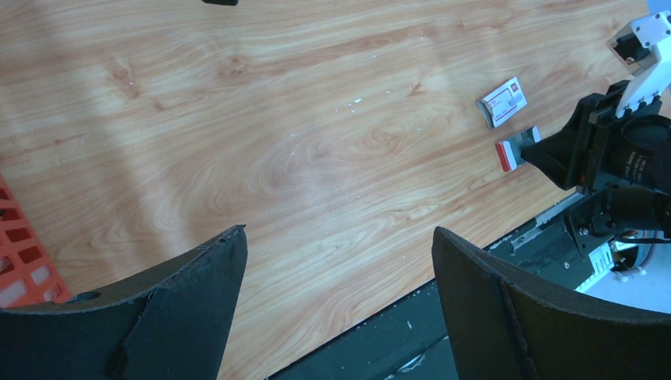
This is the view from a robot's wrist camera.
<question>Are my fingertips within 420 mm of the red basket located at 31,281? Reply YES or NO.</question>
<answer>YES</answer>
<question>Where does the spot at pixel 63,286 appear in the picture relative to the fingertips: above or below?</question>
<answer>below</answer>
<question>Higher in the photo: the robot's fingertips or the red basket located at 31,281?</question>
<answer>the robot's fingertips</answer>
